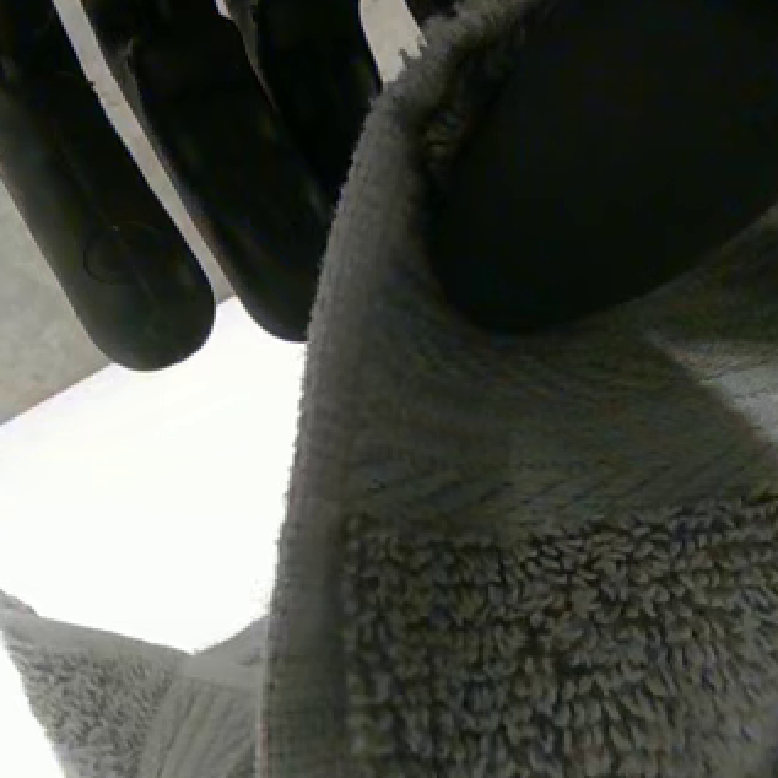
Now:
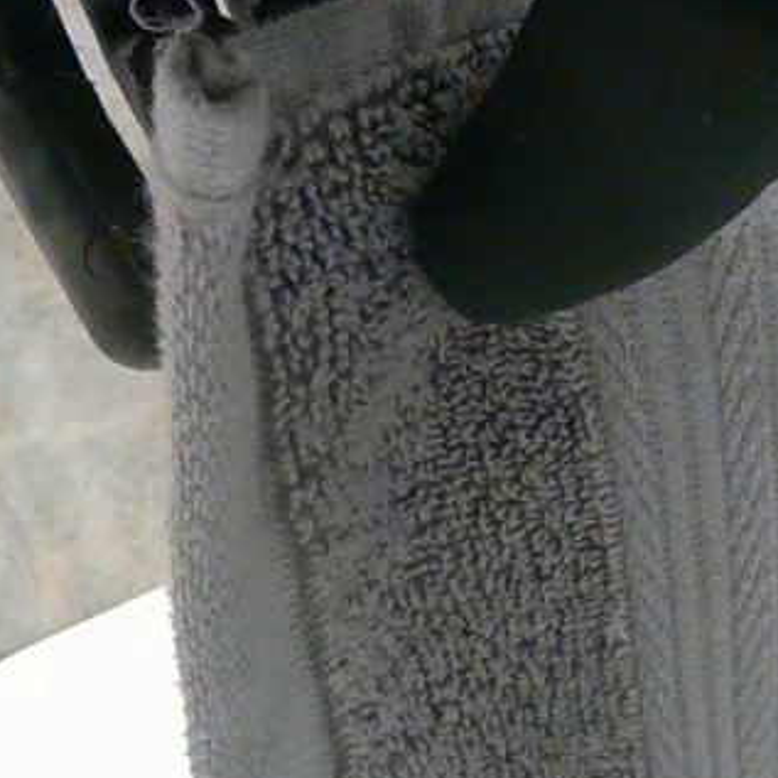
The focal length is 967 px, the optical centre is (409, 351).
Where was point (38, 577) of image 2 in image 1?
out of view
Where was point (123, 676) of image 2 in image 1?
out of view
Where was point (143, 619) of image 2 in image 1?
out of view
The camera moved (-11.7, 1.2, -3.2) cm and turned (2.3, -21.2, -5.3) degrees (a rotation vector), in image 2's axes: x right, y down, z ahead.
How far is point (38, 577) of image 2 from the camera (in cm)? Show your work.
In image 1: out of view, so can't triangulate
Depth by eye ≈ 65.0 cm
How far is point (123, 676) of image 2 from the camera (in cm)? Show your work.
In image 1: out of view, so can't triangulate
Depth by eye ≈ 54.2 cm
